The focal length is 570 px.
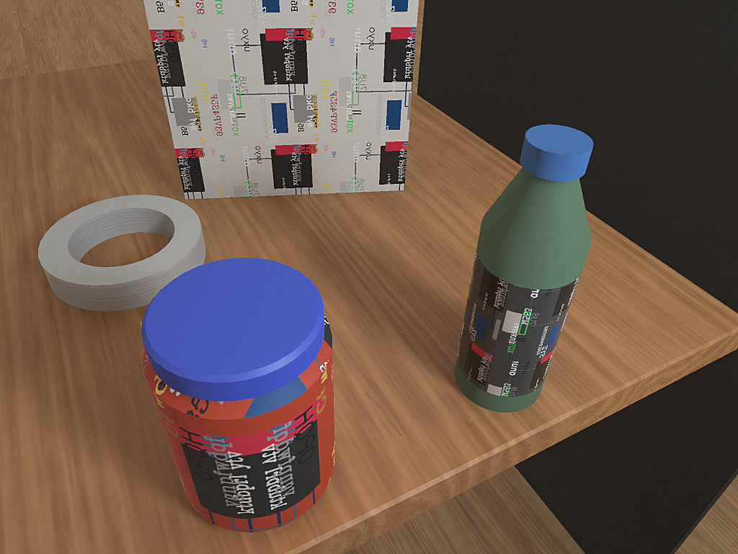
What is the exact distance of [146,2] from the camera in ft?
1.332

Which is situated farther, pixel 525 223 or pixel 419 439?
pixel 419 439

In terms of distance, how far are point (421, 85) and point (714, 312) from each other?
2.391 ft

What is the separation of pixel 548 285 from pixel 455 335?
0.122 meters

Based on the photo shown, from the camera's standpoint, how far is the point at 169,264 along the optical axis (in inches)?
15.86

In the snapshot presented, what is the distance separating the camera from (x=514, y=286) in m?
0.281

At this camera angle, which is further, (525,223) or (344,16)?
(344,16)

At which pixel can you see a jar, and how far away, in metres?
(243, 389), 0.214 metres

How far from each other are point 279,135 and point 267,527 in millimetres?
319

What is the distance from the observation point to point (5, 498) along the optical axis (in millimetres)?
292

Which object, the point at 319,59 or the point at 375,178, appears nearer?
the point at 319,59

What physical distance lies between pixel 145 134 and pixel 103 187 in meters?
0.110

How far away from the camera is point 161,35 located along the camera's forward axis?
0.421m

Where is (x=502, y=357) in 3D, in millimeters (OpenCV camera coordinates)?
(73, 44, 312)

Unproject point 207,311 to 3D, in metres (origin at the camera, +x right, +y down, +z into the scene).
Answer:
(-0.066, 0.014, 0.235)

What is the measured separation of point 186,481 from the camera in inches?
10.46

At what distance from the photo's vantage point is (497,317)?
0.298 metres

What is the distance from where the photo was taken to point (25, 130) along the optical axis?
0.607 m
